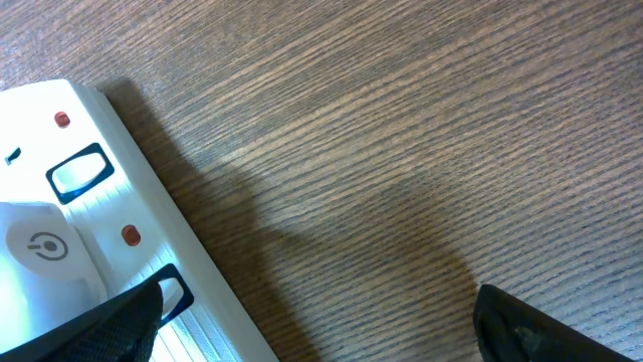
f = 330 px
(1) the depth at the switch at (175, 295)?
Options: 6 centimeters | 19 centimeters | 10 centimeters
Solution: 10 centimeters
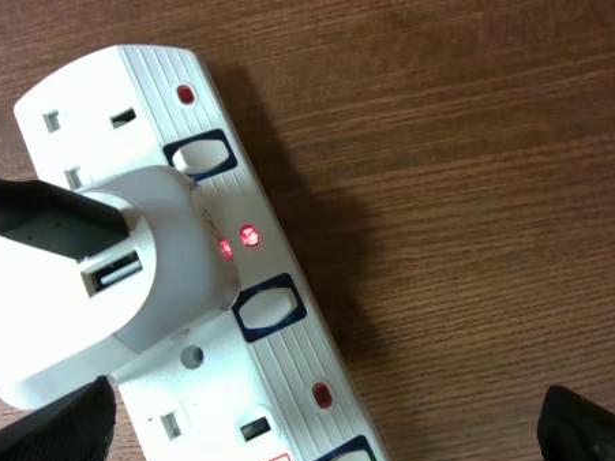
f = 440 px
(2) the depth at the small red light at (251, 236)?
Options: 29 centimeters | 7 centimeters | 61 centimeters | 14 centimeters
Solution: 14 centimeters
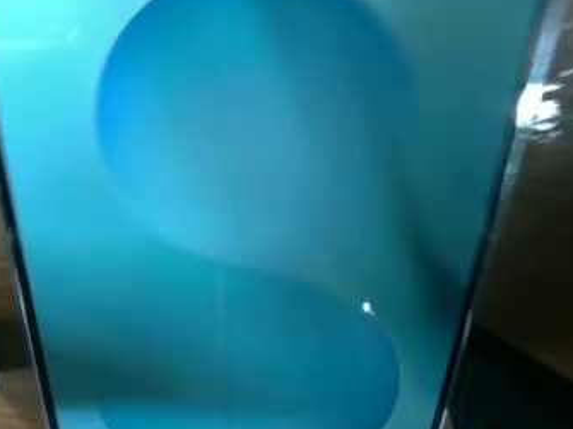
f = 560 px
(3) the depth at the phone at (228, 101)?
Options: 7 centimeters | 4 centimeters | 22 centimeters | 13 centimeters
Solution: 7 centimeters
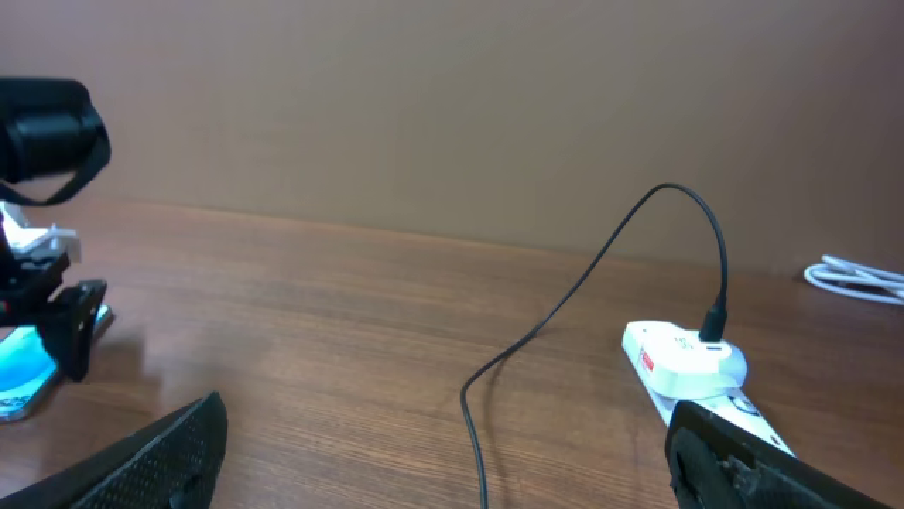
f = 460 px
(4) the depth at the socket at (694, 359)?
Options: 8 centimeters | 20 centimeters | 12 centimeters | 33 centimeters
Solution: 33 centimeters
